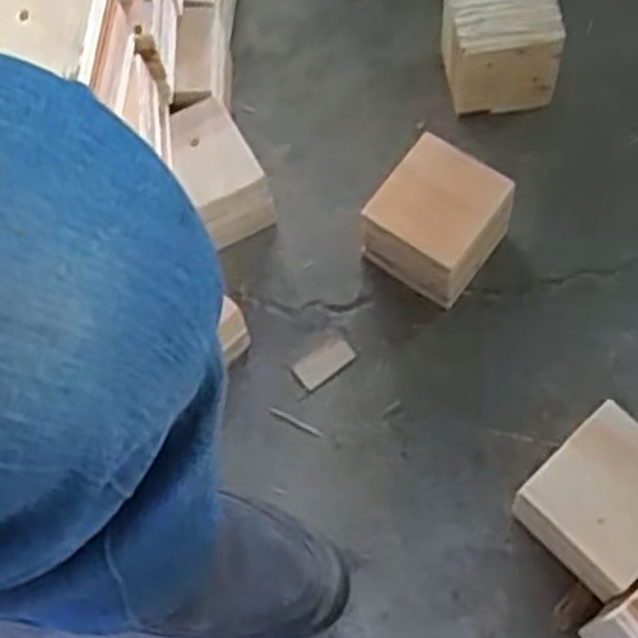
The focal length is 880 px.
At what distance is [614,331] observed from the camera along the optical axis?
2.401ft

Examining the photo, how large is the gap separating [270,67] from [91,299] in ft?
2.224

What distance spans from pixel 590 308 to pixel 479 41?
258mm

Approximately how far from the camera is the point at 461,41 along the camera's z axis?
772 mm

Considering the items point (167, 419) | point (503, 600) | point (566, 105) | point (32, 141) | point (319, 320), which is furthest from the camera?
point (566, 105)

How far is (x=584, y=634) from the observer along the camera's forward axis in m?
0.629

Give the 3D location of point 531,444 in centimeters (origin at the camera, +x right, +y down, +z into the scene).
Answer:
(16.8, 9.9, 69.4)

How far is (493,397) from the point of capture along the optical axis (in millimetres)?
714

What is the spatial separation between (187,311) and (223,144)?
0.469 metres

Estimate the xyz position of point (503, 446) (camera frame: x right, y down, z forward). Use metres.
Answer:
(0.146, 0.100, 0.695)

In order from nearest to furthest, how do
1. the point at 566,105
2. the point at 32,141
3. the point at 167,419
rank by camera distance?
the point at 32,141, the point at 167,419, the point at 566,105

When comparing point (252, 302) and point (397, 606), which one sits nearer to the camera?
point (397, 606)

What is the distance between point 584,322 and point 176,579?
0.399 m

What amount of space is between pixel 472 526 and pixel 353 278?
0.229 metres

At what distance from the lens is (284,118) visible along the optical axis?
0.843 meters

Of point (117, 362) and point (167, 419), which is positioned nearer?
point (117, 362)

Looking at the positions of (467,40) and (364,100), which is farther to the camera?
(364,100)

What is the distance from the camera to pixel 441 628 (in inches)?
25.30

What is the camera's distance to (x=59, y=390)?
23.3cm

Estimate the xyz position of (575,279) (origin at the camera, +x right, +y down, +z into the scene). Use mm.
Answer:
(223, -34, 756)

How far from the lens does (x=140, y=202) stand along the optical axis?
0.257 m

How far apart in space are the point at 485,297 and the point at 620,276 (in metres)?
0.121

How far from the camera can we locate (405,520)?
26.55 inches
